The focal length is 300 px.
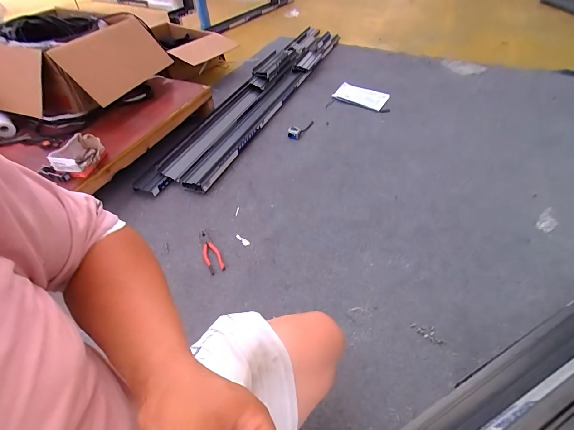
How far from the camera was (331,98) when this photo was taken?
1.826 metres

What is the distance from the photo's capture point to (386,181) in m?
1.273

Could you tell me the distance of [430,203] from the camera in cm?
119.1

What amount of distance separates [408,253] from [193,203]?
829mm

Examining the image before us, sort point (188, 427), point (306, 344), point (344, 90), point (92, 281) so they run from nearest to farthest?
1. point (188, 427)
2. point (92, 281)
3. point (306, 344)
4. point (344, 90)

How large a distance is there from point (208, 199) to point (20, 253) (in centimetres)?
99.0

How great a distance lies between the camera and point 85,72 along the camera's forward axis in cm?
148.6

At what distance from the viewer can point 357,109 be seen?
5.625 ft

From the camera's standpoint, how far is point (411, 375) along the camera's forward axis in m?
0.757

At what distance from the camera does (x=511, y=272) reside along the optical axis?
96.9cm

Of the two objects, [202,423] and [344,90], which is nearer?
[202,423]

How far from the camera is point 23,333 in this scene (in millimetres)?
203

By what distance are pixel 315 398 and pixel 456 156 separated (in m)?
1.285

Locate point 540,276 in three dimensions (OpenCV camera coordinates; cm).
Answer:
(79.2, 19.2, 94.3)

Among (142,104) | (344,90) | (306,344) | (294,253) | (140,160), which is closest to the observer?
(306,344)

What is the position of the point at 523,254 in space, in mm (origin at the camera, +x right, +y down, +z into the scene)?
(791, 133, 1008)

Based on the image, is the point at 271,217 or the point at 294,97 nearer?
the point at 271,217

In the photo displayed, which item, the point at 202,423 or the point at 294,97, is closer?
the point at 202,423

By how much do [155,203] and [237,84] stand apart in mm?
1239

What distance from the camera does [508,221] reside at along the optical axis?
3.681 ft

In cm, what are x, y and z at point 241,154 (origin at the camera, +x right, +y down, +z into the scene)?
(-21.3, -28.6, 141.1)

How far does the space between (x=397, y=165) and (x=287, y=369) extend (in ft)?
3.630

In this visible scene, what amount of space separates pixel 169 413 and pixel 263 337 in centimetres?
33.0
